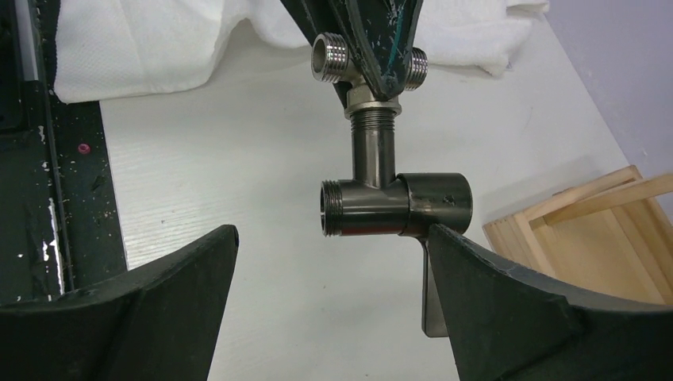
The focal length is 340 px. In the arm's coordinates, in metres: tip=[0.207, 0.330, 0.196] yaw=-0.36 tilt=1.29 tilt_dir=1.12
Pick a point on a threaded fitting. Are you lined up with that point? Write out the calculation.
Threaded fitting: at (330, 190)
Spot straight below the gripper: (331, 230)
Gap right in the picture ≈ -0.003 m
Gap up in the picture ≈ 0.016 m
Picture right, in the arm's axes = (cos(yaw), sin(yaw)) = (cos(-0.36), sin(-0.36)) = (0.936, -0.352)
Picture up, in the arm's axes = (-sin(yaw), cos(yaw)) = (0.352, 0.936)
Move = gap right × picture right + gap up × picture up = -0.003 × (0.936, -0.352) + 0.016 × (0.352, 0.936) = (0.003, 0.016) m
New position = tip + move = (0.207, 0.330) + (0.003, 0.016) = (0.210, 0.346) m
Length of the move = √(0.003² + 0.016²) = 0.016 m
Lined up (within 0.02 m)? 0.016 < 0.02, so yes
